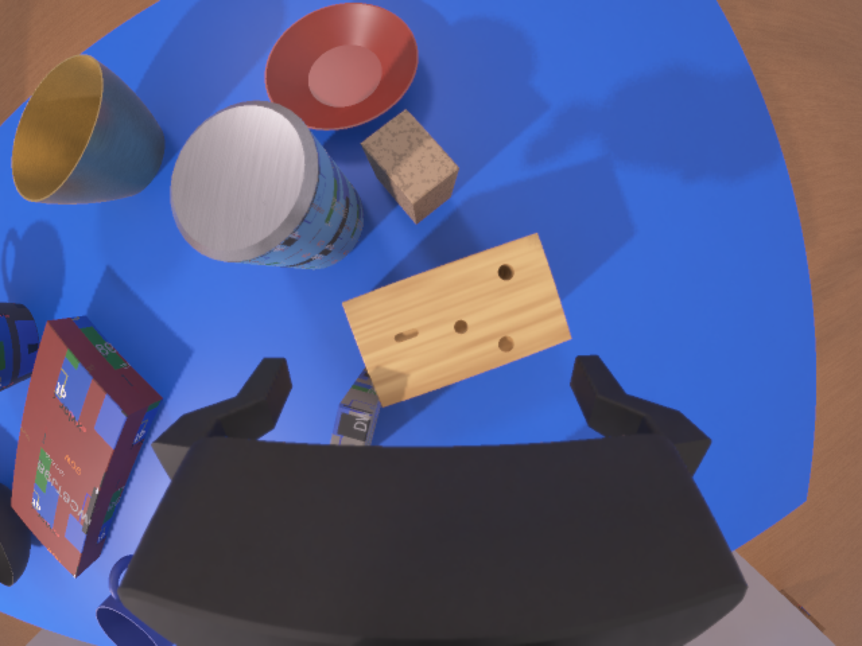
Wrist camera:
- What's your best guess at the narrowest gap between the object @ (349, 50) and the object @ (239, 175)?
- 0.021 m
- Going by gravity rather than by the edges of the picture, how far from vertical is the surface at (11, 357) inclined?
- 6°
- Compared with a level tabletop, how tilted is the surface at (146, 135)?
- 78°
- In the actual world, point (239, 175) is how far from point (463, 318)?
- 0.117 m
